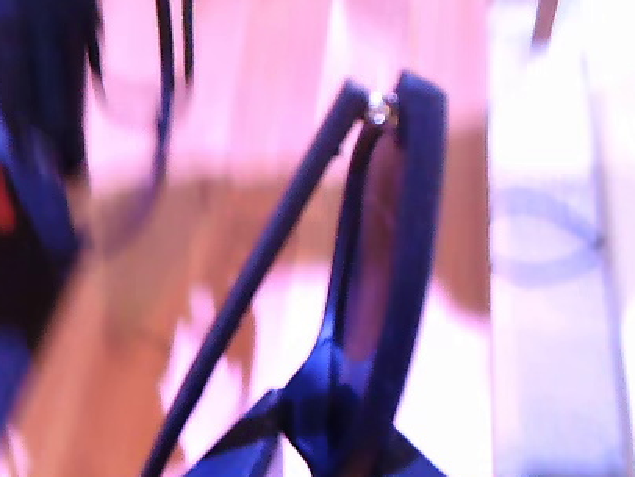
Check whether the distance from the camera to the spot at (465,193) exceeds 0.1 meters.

yes

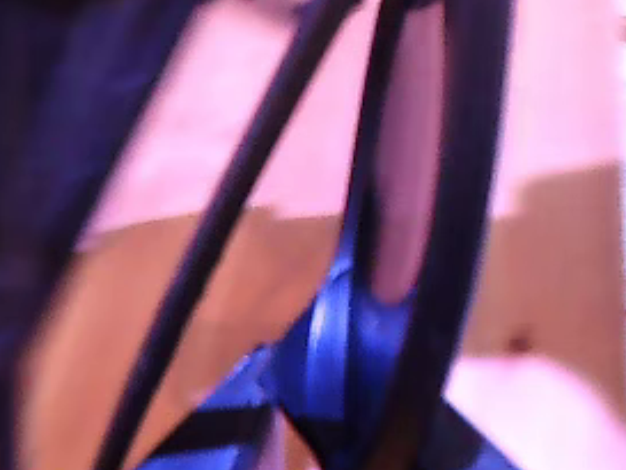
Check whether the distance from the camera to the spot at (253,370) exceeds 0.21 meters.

no

